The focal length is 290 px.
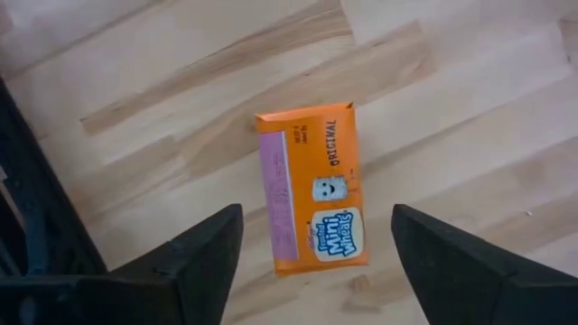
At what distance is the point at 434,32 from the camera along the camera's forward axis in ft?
0.735

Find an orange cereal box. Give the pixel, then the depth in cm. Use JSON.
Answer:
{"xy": [311, 189], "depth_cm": 12.0}

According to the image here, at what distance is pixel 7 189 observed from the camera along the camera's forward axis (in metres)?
0.241

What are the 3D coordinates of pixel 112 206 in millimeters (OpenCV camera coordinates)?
(-161, 37, 261)

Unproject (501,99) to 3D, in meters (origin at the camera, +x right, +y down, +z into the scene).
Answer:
(0.166, -0.052, 0.229)

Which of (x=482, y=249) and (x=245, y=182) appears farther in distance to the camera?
(x=245, y=182)

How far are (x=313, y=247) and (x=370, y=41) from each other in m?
0.176

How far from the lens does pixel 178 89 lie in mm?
241

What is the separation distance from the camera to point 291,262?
0.416ft

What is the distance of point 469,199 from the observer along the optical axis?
0.796ft

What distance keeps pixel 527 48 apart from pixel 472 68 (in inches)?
1.67

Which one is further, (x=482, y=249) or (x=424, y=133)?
(x=424, y=133)

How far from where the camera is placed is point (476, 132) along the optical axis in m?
0.234

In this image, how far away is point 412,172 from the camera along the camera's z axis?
0.242 meters

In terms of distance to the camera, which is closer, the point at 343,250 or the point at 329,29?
the point at 343,250

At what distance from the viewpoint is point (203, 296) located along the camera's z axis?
7.1cm

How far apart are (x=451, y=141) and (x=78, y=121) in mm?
314
